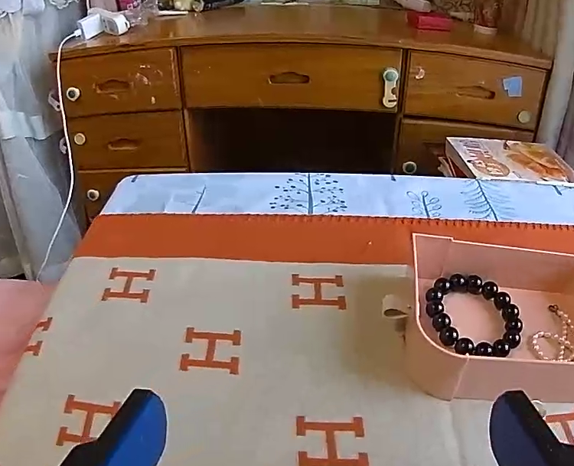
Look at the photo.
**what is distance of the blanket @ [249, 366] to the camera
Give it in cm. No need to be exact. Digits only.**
34

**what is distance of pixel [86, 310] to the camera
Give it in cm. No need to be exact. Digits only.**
39

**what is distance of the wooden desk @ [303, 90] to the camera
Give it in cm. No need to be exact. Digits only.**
101

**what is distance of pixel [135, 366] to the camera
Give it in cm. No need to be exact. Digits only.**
34

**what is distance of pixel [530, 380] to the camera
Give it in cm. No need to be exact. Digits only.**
28

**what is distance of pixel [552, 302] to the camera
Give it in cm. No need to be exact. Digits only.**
38

